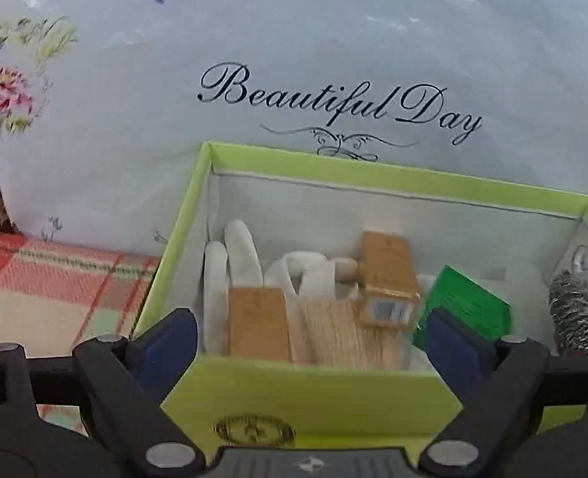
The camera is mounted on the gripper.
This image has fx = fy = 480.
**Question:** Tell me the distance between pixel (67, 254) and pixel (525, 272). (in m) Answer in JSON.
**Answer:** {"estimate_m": 0.345}

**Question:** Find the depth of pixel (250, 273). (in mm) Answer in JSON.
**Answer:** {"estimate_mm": 310}

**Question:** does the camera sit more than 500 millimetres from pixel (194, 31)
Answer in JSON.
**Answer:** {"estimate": false}

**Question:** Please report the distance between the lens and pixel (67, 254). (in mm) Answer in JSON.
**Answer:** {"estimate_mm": 325}

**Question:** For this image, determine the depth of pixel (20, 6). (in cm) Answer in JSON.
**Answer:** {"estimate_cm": 23.0}

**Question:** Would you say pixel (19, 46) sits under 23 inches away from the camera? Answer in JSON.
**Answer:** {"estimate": true}

